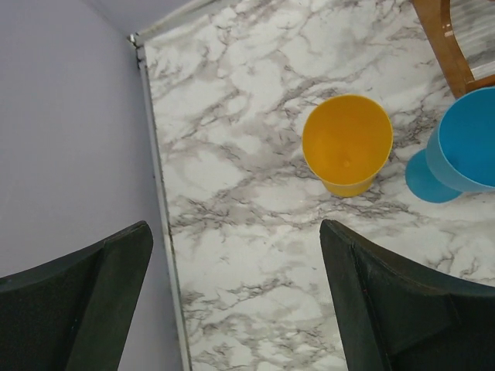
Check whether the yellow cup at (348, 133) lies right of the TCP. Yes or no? yes
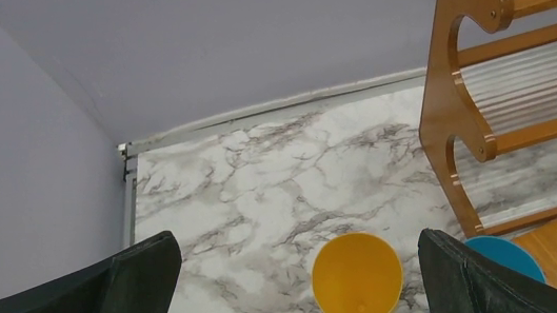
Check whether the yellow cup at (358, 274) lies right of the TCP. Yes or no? yes
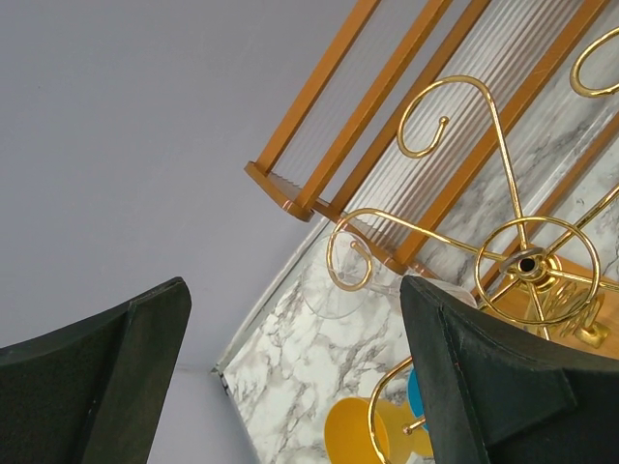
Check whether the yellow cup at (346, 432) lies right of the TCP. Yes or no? yes
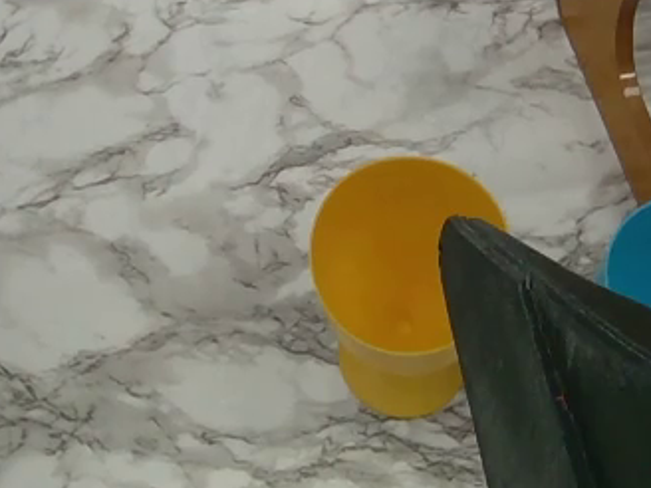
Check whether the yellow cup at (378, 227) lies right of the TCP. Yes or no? yes
